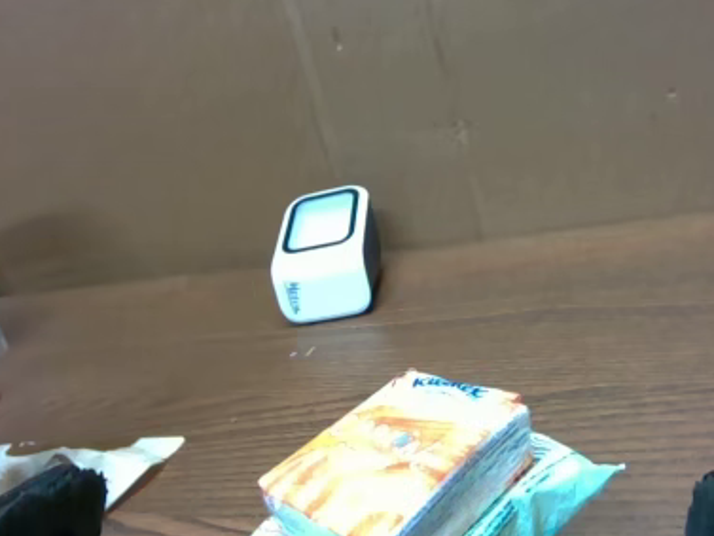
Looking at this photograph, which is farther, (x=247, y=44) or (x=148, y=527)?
(x=247, y=44)

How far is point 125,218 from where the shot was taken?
0.818 meters

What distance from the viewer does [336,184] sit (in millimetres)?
680

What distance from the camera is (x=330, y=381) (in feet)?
1.583

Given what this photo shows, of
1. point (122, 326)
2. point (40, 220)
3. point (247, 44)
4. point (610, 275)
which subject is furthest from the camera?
point (40, 220)

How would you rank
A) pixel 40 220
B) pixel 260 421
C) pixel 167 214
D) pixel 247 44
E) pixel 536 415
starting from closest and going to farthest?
pixel 536 415 → pixel 260 421 → pixel 247 44 → pixel 167 214 → pixel 40 220

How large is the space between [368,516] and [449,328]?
1.122 feet

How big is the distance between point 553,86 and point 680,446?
0.348 m

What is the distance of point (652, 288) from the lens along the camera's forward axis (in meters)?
0.465

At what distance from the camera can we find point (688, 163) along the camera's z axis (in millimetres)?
535

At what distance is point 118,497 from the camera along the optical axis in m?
0.416

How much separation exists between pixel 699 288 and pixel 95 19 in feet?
2.179

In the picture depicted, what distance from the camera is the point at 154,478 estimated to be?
1.427 ft

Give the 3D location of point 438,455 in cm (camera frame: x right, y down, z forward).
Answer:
(2.5, 5.6, 18.2)

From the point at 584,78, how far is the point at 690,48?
8.7 cm

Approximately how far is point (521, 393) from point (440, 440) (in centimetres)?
22.9

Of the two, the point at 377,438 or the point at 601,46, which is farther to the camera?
the point at 601,46

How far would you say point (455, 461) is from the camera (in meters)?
0.179

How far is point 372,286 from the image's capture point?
0.575m

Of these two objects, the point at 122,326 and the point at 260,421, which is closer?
the point at 260,421

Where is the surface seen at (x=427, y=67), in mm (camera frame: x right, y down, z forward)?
(68, -191, 582)

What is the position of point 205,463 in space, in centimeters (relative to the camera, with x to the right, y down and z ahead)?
(-10.5, 13.6, 43.3)

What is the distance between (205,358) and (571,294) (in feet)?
1.093
